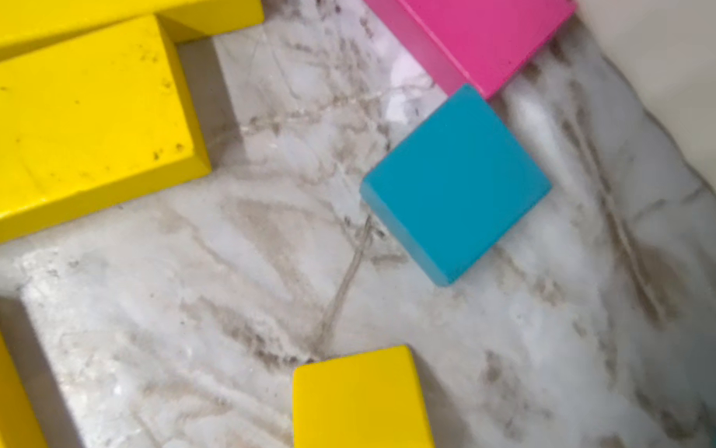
Which is the more faraway one, point (696, 36) or point (329, 232)?
=> point (329, 232)
Of point (375, 137) and point (688, 45), which is a longer way from the camera?
=> point (375, 137)
How far into the scene is point (267, 410), counting from the camera (cm)?
=> 11.9
how far away is point (207, 419) from the camera in this shot
Measure in cm.
=> 11.8
